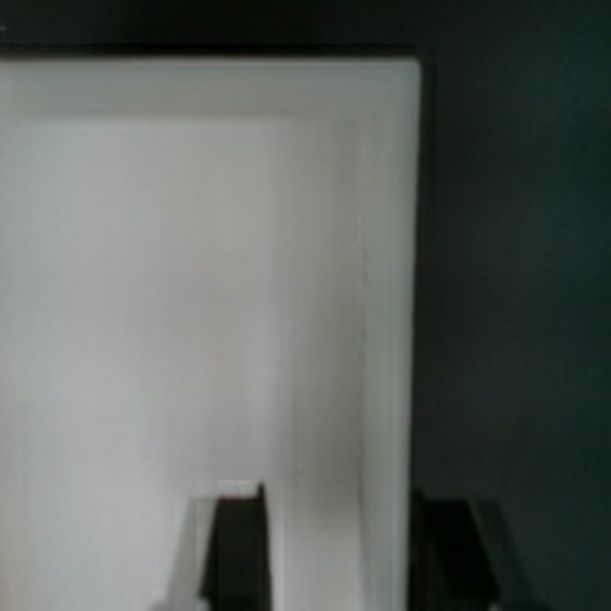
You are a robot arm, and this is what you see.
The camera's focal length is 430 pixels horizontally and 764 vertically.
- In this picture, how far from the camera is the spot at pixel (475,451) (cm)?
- 19.7 cm
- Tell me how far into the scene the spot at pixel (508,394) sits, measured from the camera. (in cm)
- 19.4 cm
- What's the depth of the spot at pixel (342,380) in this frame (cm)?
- 18.6 cm
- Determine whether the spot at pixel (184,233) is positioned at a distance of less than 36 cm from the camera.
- Yes
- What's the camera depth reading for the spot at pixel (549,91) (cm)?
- 17.8 cm
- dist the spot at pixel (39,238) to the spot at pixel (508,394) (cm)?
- 20.2 cm
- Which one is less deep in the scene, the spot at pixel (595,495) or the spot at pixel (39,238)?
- The spot at pixel (39,238)
